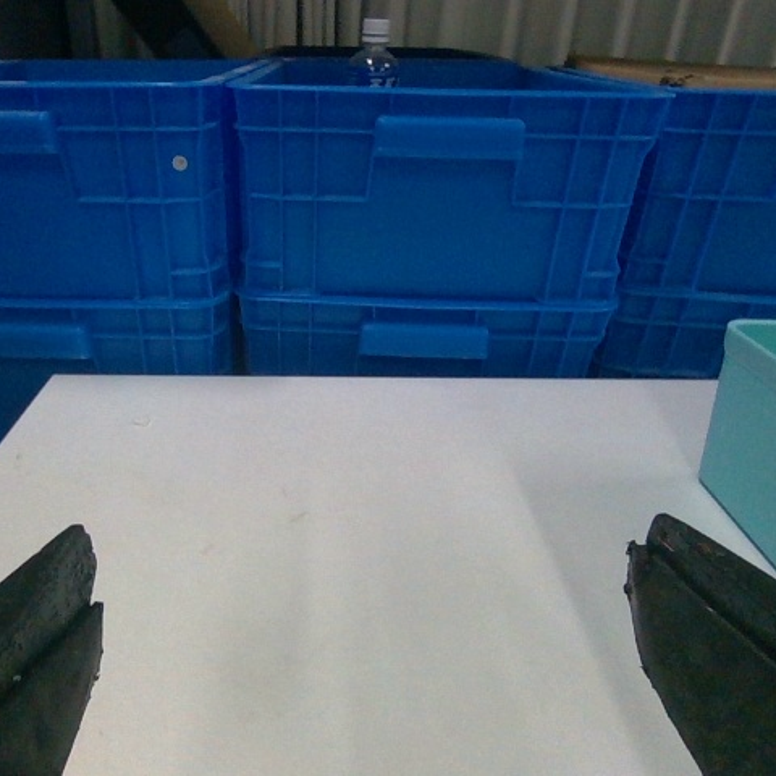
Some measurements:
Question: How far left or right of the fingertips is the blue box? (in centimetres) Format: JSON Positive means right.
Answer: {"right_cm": 23.2}

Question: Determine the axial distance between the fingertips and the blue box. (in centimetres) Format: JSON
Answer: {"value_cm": 21.1}

